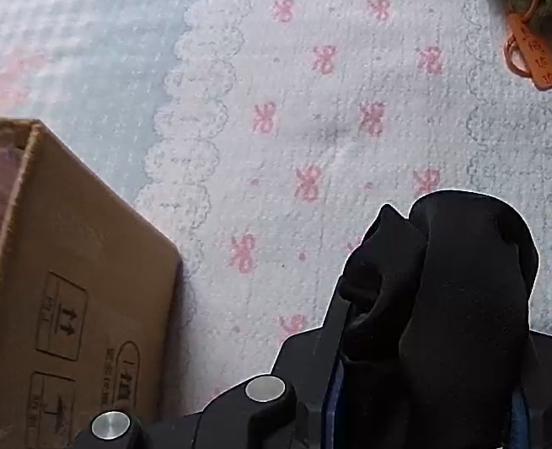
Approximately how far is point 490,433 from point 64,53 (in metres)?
0.288

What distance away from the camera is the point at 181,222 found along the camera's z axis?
0.727 ft

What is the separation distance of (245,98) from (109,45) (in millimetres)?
97

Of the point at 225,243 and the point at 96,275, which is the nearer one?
the point at 96,275

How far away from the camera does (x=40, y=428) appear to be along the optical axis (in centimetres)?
12.3

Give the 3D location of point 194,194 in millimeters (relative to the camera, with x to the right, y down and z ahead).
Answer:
(-36, -12, 224)

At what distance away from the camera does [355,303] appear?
96 mm

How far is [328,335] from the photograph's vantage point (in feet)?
0.315

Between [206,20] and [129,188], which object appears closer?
[129,188]

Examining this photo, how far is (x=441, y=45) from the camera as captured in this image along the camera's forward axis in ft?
0.705

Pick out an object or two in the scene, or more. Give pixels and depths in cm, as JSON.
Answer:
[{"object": "cardboard box", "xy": [3, 287], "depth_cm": 11.5}, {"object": "orange tag", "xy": [534, 61], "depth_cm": 19.7}, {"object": "black cloth", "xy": [433, 354], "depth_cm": 8.0}]

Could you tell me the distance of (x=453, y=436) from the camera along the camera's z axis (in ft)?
0.258

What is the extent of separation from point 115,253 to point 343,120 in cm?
11.0

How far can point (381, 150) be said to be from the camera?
207 mm

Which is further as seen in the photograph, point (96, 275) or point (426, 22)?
point (426, 22)

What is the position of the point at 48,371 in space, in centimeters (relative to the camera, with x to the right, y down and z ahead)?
(-6.5, 4.1, 13.0)

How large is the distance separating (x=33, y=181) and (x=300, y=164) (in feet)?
0.387

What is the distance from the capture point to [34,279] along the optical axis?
0.126m
